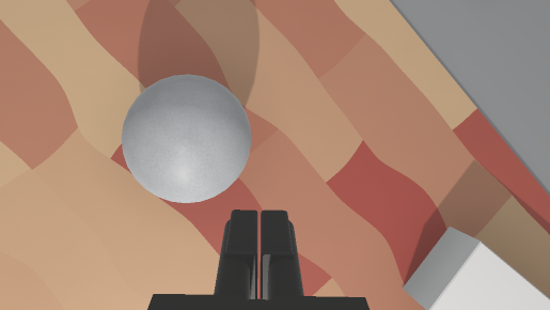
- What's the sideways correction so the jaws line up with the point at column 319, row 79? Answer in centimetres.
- Maybe 3.7 cm right.
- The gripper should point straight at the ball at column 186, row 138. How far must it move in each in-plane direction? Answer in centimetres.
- Translate 3.3 cm left and 0.5 cm up.
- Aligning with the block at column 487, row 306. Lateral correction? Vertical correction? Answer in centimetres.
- 12.8 cm right and 10.0 cm down should do it.
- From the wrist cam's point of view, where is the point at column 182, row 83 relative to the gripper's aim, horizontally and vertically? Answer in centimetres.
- You'd go 3.8 cm left and 2.7 cm up.
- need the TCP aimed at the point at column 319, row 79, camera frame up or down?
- Up from the camera's view.
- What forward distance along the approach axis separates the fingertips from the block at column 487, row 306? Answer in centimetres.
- Around 11.1 cm to go.
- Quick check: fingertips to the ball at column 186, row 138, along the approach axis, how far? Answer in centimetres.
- Around 8.1 cm to go.
